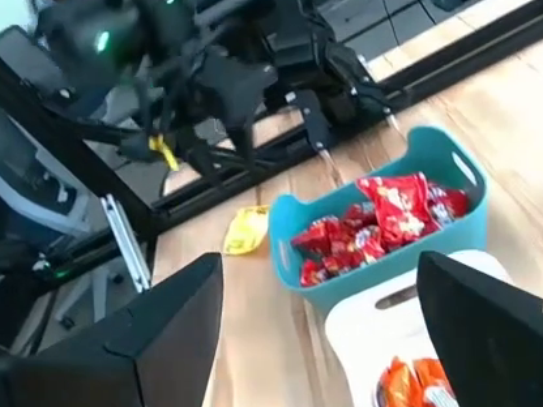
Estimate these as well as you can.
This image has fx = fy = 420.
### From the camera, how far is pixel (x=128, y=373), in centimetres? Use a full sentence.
The depth of pixel (x=128, y=373) is 5.7 cm.

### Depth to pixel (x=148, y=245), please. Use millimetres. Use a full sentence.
Pixel (x=148, y=245) sits 706 mm from the camera.

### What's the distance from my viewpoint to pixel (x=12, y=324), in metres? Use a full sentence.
The camera is separated from pixel (x=12, y=324) by 2.370 m.

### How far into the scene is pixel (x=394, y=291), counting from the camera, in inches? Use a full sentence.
The camera is separated from pixel (x=394, y=291) by 13.3 in.

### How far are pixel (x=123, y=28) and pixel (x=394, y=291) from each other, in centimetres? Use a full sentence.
The straight-line distance between pixel (x=123, y=28) and pixel (x=394, y=291) is 30.5 cm.

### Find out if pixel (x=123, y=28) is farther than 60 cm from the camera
Nope

